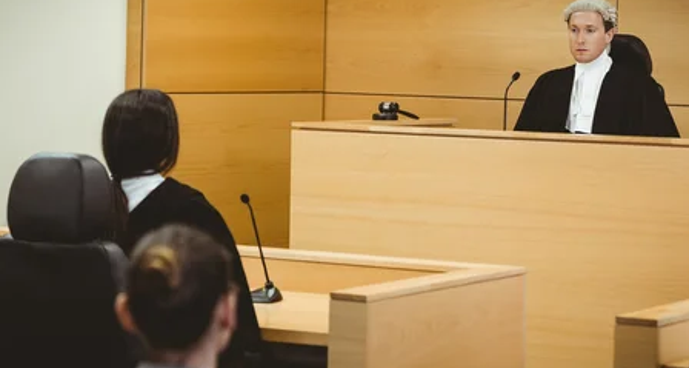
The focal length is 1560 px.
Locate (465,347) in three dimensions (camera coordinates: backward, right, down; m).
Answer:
(-4.13, 0.32, 0.43)

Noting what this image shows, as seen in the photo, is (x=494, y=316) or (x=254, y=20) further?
(x=254, y=20)

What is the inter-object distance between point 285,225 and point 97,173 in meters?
4.47

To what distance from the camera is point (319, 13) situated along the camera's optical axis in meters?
8.30

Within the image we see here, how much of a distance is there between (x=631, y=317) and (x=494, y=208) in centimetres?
174

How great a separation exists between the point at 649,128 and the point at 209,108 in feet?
6.95

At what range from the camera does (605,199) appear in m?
5.25

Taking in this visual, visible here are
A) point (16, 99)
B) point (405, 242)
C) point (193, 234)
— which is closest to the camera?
point (193, 234)

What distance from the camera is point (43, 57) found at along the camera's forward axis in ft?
22.1

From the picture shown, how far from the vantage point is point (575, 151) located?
531 centimetres

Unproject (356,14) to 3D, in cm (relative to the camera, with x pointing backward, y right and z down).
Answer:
(-832, 6, -90)

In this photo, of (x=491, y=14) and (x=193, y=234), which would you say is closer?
(x=193, y=234)

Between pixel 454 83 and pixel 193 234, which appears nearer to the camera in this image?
pixel 193 234

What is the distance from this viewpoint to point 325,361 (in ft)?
13.8

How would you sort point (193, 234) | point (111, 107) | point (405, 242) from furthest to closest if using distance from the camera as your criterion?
point (405, 242), point (111, 107), point (193, 234)

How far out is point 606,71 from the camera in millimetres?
6552

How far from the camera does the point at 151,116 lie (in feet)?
12.0

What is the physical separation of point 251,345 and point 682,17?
4.26 metres

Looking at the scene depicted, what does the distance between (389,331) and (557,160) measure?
5.64 feet

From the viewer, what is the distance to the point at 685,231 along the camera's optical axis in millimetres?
5141

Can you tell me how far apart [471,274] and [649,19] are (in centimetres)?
372

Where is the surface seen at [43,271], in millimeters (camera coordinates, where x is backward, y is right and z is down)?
(-3721, -715, 208)

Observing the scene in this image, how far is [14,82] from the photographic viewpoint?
6738mm
